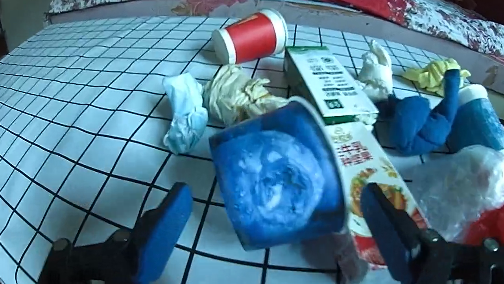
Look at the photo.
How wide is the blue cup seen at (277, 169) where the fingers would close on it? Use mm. 51 mm
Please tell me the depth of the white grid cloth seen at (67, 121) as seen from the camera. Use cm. 19.8 cm
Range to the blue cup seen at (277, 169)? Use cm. 10.0 cm
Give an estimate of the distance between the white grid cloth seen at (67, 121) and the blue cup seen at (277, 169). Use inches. 10.0 in
